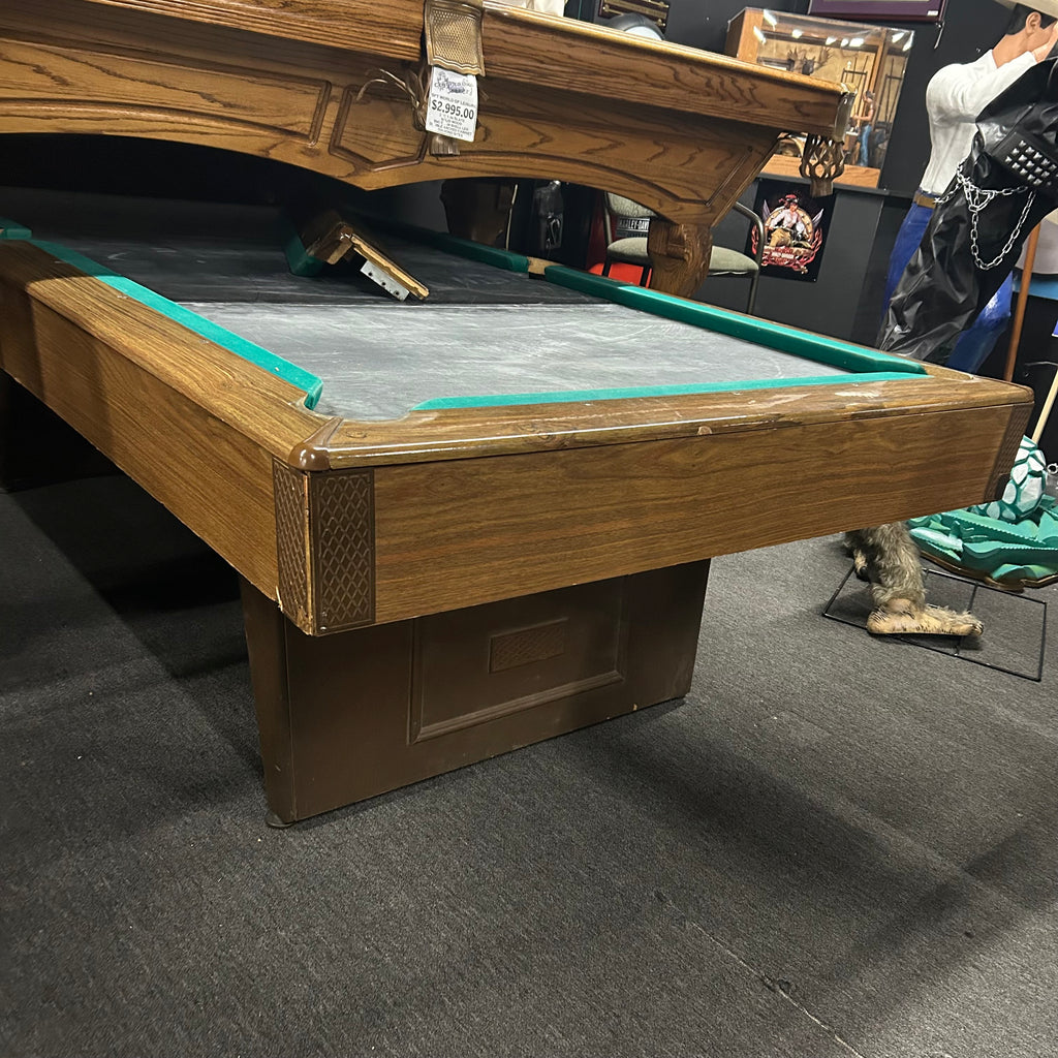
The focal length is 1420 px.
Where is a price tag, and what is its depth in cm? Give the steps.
Location: (452, 103)
Opposite edges: (446, 70), (457, 138)
Apparent span = √((457 − 446)² + (138 − 70)²) = 69 px
Actual span ≈ 15.6 cm
Distance from the camera = focal length × actual span ÷ apparent span = 1420 × 15.6 ÷ 69 = 321.0 cm
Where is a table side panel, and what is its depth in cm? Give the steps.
Location: (665, 500)
Opposite edges: (380, 548), (1020, 427)
Apparent span = √((1020 − 380)² + (548 − 427)²) = 651 px
Actual span ≈ 112.5 cm
Distance from the camera = focal length × actual span ÷ apparent span = 1420 × 112.5 ÷ 651 = 245.4 cm
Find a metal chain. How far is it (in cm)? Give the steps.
Location: (979, 205)
Opposite edges: (986, 187), (998, 263)
Apparent span = √((998 − 986)² + (263 − 187)²) = 77 px
Actual span ≈ 25.5 cm
Distance from the camera = focal length × actual span ÷ apparent span = 1420 × 25.5 ÷ 77 = 470.3 cm
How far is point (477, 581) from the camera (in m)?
2.36
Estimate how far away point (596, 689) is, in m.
3.30
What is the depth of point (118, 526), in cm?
397.1
